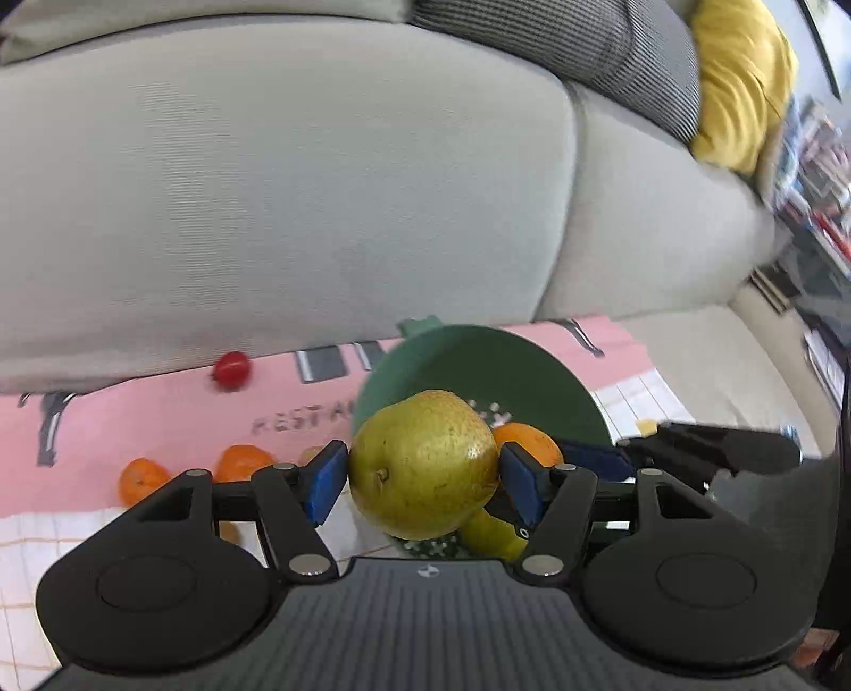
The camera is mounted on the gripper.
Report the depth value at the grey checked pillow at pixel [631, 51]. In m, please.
0.301 metres
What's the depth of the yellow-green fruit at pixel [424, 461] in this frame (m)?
0.117 metres
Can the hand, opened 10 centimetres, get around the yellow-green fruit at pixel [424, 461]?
yep
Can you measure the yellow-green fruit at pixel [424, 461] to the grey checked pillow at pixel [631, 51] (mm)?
464 millimetres
